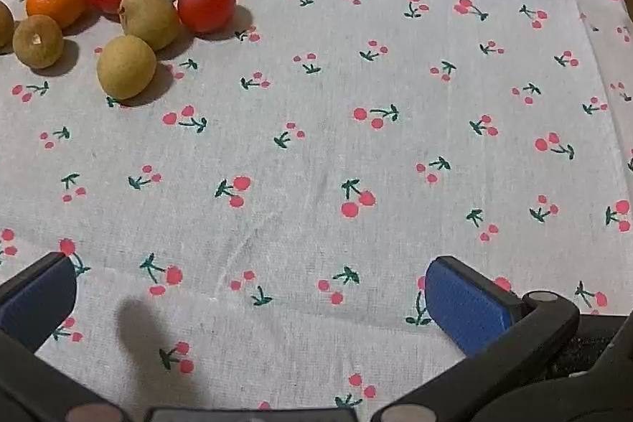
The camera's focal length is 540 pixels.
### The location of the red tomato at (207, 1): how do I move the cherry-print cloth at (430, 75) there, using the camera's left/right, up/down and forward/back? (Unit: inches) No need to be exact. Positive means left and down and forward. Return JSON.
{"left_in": 4, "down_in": -1, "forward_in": 0}

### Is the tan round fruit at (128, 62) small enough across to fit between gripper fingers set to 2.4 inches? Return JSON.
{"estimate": true}

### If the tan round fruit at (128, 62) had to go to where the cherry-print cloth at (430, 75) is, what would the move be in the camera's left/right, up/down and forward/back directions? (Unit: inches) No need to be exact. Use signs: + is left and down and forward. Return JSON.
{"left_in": -5, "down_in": 0, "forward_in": 0}

